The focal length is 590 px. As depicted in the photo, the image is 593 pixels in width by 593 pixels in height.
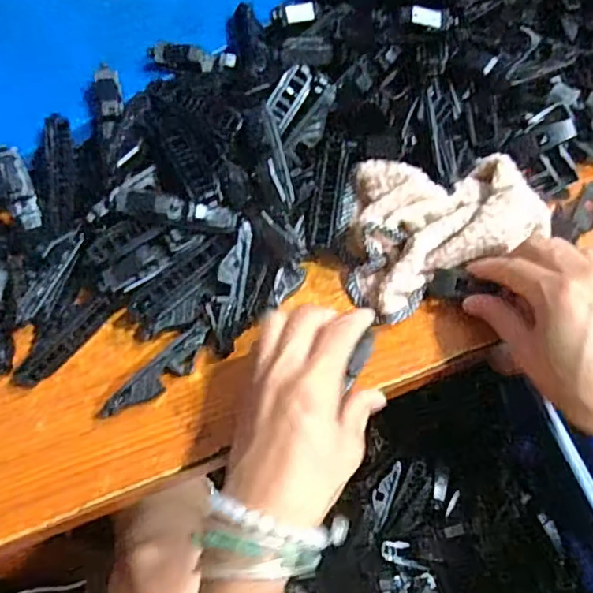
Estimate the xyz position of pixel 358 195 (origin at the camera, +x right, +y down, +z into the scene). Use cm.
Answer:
(4.1, -6.7, 39.2)

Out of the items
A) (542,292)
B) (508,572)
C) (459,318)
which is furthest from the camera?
(508,572)

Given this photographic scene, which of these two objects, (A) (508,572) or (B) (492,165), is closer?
(B) (492,165)

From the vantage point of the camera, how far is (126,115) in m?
0.39

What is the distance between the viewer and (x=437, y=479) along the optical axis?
0.64 metres

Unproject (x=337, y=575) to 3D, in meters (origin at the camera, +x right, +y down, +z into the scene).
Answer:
(0.042, 0.286, 0.602)

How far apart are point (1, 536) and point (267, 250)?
230 millimetres

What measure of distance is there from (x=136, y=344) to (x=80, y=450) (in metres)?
0.07

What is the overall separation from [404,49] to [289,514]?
0.31m

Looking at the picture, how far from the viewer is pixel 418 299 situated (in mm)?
375

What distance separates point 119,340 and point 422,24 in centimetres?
28.7

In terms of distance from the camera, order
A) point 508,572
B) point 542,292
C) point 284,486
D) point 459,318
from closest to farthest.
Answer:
point 284,486 → point 542,292 → point 459,318 → point 508,572

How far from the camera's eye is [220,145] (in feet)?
1.25

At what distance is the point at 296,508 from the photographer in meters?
0.27

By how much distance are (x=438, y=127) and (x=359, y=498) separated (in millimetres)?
415

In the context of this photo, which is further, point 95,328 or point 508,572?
point 508,572

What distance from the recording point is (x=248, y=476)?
28.7cm

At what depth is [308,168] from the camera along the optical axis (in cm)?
39.0

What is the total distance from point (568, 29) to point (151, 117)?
0.30 meters

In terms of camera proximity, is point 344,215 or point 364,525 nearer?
point 344,215

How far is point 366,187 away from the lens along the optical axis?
384 mm

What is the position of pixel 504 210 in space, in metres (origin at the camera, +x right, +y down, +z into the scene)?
(0.126, -0.052, 0.356)

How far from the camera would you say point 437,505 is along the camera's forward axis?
2.052ft
